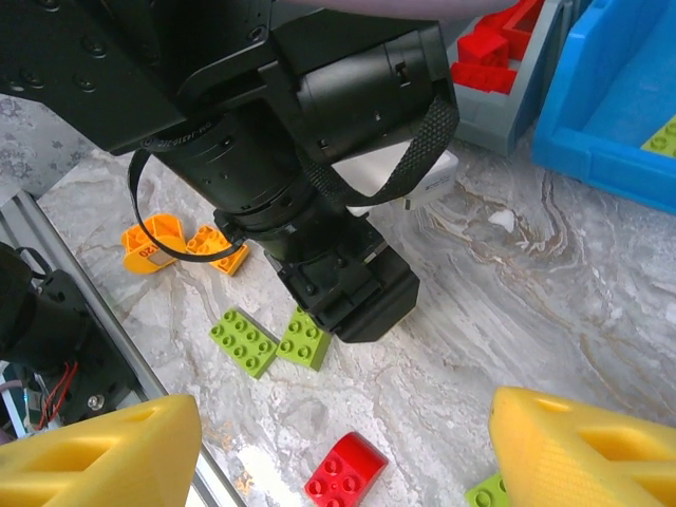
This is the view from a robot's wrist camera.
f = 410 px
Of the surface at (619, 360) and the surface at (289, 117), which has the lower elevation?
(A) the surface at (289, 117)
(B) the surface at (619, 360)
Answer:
(B)
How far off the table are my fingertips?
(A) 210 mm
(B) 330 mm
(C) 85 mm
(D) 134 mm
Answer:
(A)
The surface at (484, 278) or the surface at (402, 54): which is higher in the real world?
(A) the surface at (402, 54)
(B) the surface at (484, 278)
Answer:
(A)
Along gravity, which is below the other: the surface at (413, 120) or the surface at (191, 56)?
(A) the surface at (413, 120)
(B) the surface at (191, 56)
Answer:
(A)
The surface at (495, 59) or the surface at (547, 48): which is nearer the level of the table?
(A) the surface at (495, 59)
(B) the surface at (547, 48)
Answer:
(A)
